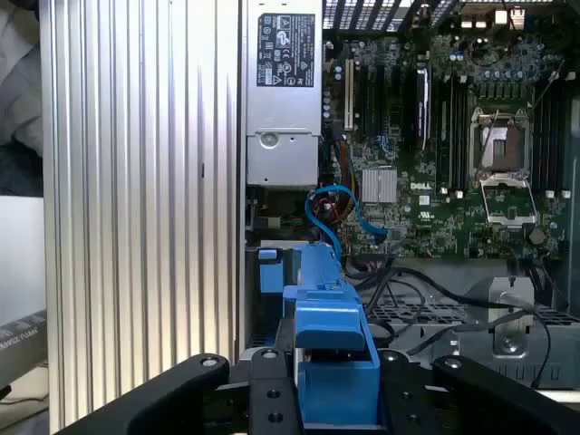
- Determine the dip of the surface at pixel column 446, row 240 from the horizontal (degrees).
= 4
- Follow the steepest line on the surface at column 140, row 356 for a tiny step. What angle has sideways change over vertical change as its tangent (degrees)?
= 90
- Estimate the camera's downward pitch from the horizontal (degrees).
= 89
